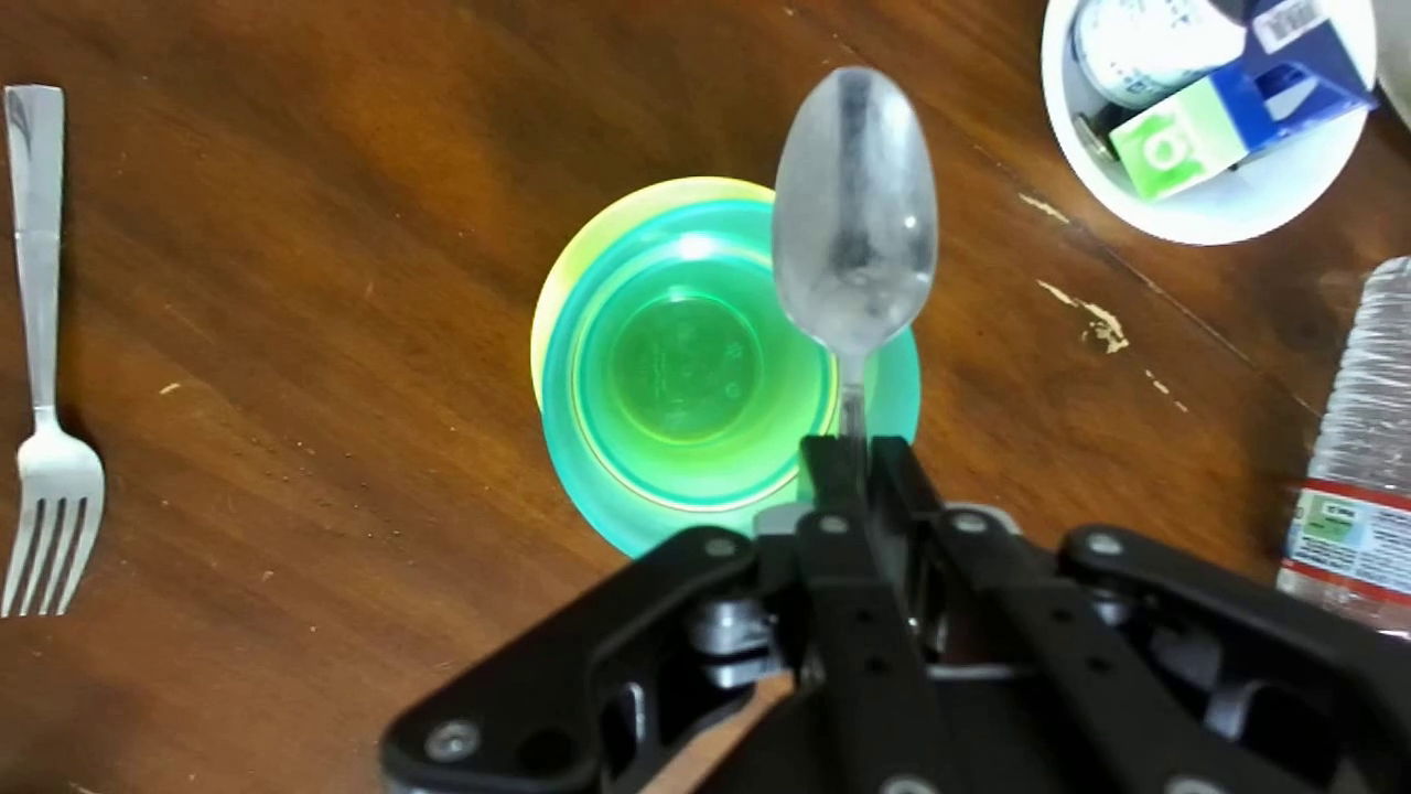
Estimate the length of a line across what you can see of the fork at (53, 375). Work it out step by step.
Actual size ≈ 19.1 cm
Edges: (52, 616), (56, 88)
Apparent size = √((56 - 52)² + (616 - 88)²) = 528 px
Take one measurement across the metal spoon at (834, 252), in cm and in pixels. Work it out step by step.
Actual size ≈ 3.6 cm
Edges: (772, 252), (937, 252)
Apparent size = 937 - 772 = 165 px
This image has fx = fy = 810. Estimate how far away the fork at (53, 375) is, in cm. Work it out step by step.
Depth = focal length × actual size / apparent size = 810 × 19.1 / 528 = 29.3 cm
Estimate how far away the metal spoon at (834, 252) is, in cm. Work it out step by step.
Depth = focal length × actual size / apparent size = 810 × 3.6 / 165 = 17.7 cm
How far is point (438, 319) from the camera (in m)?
0.309
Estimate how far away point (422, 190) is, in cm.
30.5
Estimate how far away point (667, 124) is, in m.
0.314
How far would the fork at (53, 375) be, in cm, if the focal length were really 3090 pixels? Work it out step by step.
Depth = focal length × actual size / apparent size = 3090 × 19.1 / 528 = 111.8 cm
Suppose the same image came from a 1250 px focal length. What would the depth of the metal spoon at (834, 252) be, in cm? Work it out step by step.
Depth = focal length × actual size / apparent size = 1250 × 3.6 / 165 = 27.3 cm
